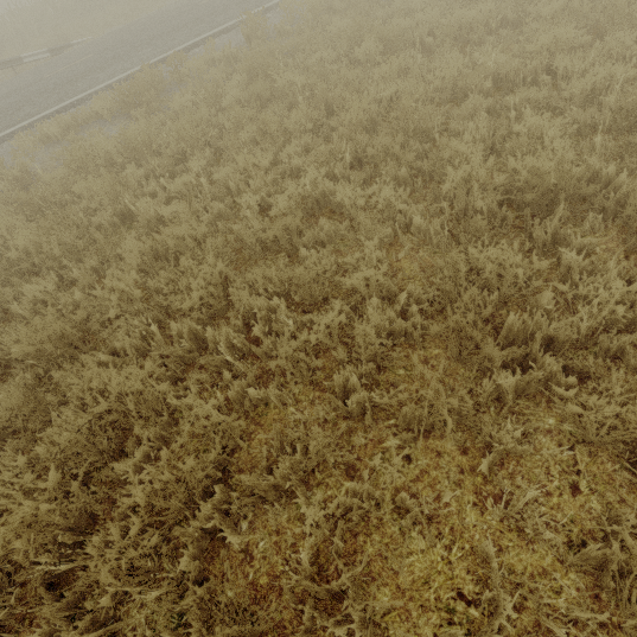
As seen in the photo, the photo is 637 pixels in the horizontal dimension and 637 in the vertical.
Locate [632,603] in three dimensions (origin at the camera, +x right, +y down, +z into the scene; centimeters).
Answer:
(157, 142, 210)

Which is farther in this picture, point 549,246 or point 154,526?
point 549,246

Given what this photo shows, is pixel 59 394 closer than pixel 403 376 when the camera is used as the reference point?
No

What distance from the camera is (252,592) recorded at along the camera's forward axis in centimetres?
261

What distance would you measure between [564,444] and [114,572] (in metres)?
3.08

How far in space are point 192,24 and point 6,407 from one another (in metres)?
12.5

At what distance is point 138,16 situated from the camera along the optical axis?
1542 centimetres

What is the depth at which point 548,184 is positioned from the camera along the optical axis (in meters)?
3.48

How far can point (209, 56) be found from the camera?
864cm

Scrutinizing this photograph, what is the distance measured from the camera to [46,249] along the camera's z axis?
16.1 feet

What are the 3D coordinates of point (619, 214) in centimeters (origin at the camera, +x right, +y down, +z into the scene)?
(279, -98, 366)

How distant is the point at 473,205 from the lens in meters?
3.96

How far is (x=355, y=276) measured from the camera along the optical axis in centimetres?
353

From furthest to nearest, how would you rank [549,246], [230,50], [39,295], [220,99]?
[230,50], [220,99], [39,295], [549,246]

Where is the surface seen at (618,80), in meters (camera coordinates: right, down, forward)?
(3.43, -2.75, 4.42)

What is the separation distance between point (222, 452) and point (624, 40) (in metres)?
6.95

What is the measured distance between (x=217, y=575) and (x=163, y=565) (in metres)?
0.45

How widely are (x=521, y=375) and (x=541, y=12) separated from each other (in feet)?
20.6

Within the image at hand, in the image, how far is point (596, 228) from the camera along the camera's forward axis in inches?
144

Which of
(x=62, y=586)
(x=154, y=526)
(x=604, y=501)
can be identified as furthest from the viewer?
(x=62, y=586)

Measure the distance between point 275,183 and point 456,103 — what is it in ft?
9.80

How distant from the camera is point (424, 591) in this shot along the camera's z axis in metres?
2.44

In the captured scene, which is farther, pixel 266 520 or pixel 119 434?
pixel 119 434
